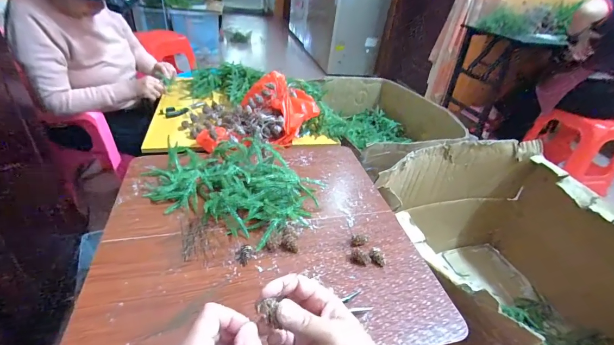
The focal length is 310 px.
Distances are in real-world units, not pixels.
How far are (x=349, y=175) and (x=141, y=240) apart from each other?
48.2 centimetres

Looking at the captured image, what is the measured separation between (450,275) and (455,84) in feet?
5.97

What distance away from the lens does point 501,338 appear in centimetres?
53.6

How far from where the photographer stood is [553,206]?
108.3 cm

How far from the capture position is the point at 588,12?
4.306 ft

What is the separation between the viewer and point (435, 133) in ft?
5.05

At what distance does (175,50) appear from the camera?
1.93 meters

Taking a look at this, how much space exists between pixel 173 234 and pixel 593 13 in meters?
1.80

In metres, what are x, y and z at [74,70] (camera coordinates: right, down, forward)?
(-0.724, -0.317, 0.965)

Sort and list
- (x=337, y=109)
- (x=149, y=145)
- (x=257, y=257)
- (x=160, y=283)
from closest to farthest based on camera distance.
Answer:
(x=160, y=283) < (x=257, y=257) < (x=149, y=145) < (x=337, y=109)

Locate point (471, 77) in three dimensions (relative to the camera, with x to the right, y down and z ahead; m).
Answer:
(1.036, -0.597, 1.954)

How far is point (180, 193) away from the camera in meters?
0.64

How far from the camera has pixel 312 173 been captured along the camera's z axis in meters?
0.78

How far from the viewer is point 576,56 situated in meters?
1.45

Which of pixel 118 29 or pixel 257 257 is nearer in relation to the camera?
pixel 257 257

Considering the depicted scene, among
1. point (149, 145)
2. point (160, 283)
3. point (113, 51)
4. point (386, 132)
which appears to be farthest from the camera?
point (386, 132)

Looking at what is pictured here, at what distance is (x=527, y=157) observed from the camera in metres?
1.11

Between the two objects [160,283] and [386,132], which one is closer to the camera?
[160,283]

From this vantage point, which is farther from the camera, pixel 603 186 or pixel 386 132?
pixel 603 186

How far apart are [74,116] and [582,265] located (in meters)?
1.75

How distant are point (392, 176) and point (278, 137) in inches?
13.74

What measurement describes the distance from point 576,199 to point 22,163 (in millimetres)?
1572

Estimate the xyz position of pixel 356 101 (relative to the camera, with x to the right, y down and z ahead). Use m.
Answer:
(0.255, -0.367, 1.591)
